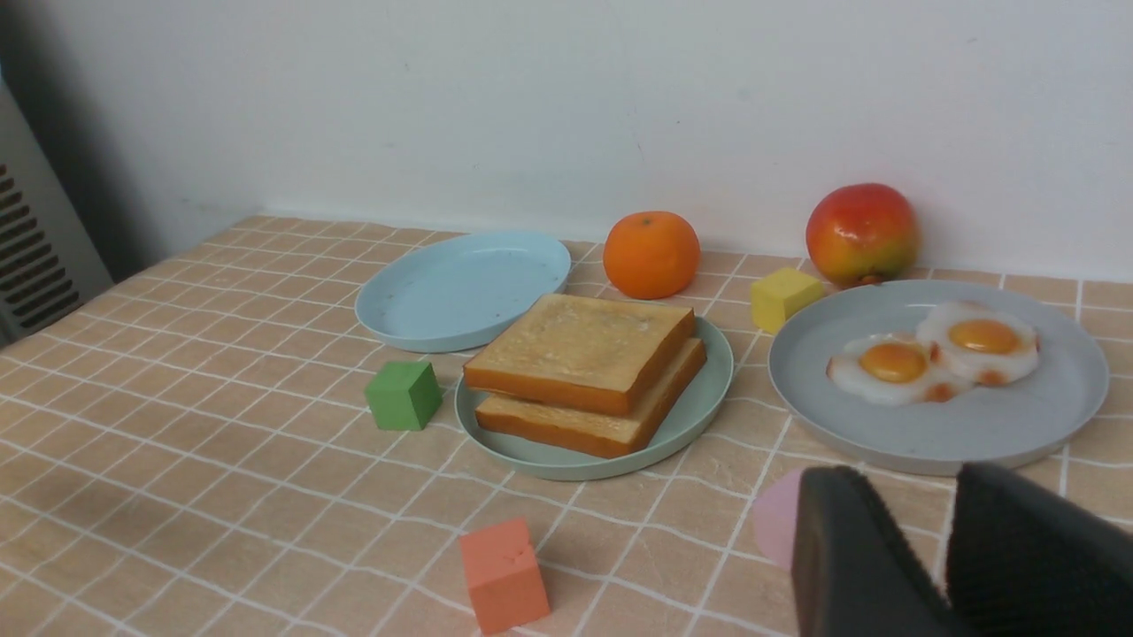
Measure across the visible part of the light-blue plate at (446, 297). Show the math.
Real size ≈ 18.6 cm
Edge pixels: (358, 319), (570, 266)
Size in pixels = √((570 - 358)² + (319 - 266)²) = 219 px
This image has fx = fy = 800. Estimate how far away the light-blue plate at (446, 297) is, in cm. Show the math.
Distance from the camera = focal length · real size / size in pixels = 800 · 18.6 / 219 = 67.9 cm
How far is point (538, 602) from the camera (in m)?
0.388
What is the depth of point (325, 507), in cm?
49.8
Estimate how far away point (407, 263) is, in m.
0.761
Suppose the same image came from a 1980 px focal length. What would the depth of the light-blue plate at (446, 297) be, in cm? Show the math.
Distance from the camera = focal length · real size / size in pixels = 1980 · 18.6 / 219 = 168.2 cm
